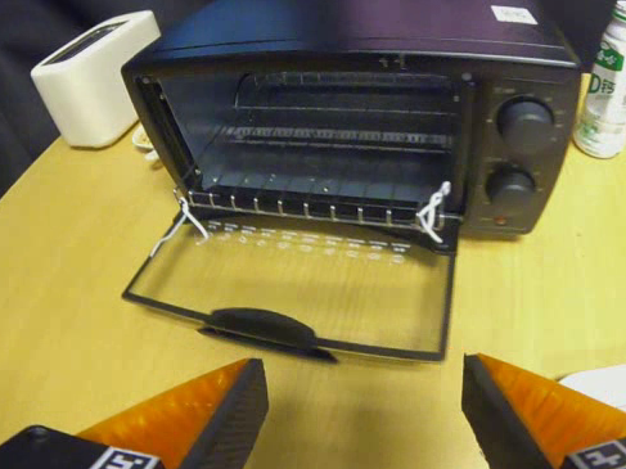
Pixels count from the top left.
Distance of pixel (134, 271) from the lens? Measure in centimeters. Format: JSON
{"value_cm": 40.8}
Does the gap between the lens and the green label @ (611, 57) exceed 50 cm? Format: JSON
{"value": false}
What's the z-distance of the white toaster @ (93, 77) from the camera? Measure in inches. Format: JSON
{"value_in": 18.8}
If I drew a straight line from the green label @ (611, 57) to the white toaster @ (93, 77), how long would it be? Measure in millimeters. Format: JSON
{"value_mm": 627}
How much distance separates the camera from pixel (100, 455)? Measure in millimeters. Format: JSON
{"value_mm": 76}
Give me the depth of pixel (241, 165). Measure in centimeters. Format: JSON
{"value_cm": 41.6}
